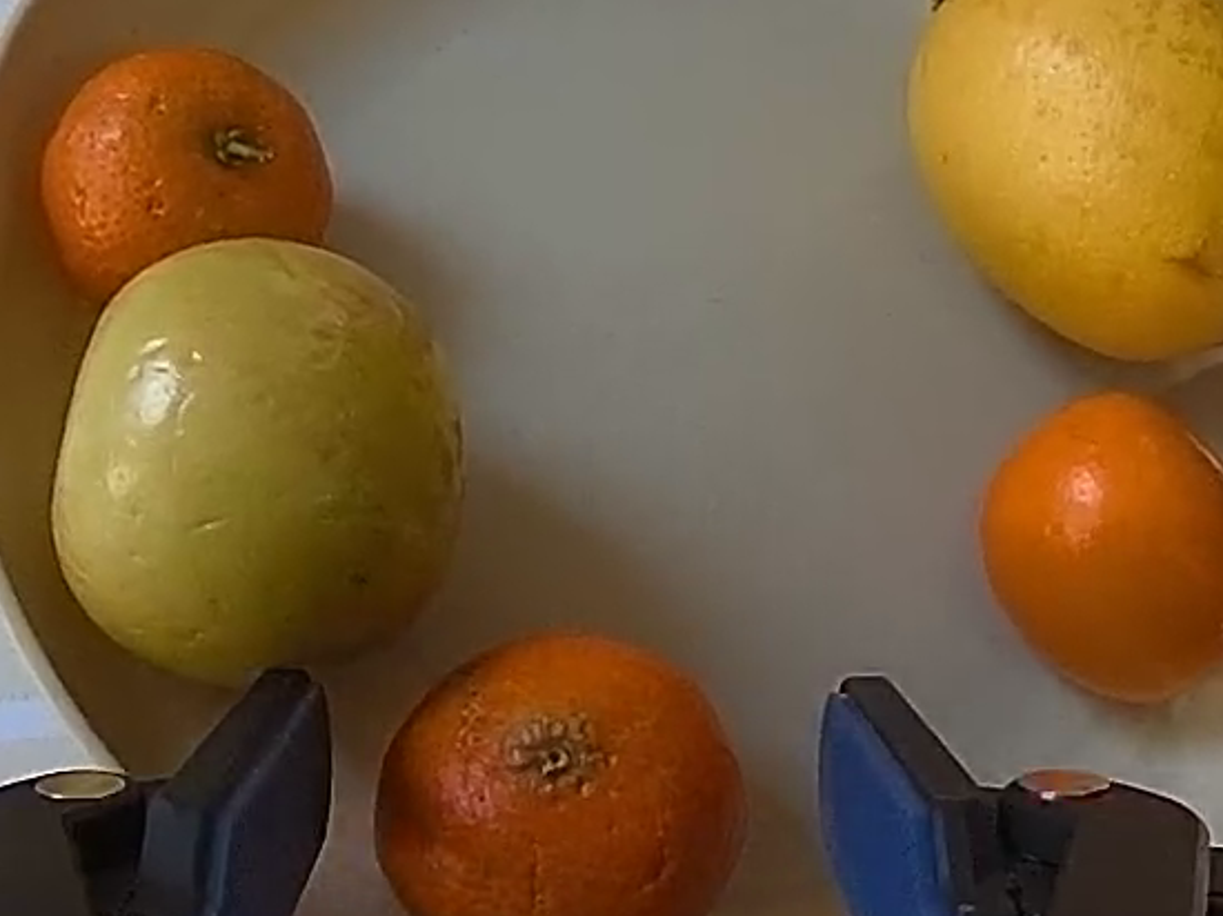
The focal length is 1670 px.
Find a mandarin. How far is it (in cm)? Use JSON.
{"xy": [557, 803], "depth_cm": 15.4}
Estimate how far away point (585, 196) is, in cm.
23.2
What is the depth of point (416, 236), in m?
0.223
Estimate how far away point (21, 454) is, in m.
0.173
